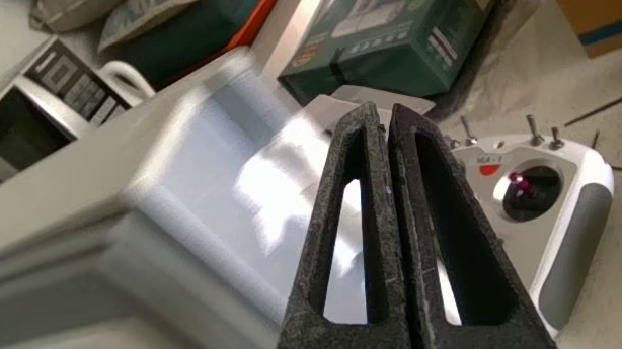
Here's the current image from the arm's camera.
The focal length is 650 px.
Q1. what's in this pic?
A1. A tilted, partly blurred wrist-camera view of a black gripper in front of a pale boxy object, with a white and grey controller, a mug and some boxes around it.

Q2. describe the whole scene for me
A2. The view is tilted, with black slotted gripper fingers in the foreground and a blurry pale boxy object on the left. A white controller with grey sides and metal toggle switches sits on the right, near a dark green box. A mug with a dark printed design is at the left edge, with cushion-like items above it.

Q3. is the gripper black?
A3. Yes, it's black.

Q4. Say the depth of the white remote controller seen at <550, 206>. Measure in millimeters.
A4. 481

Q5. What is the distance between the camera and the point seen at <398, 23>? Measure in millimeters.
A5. 796

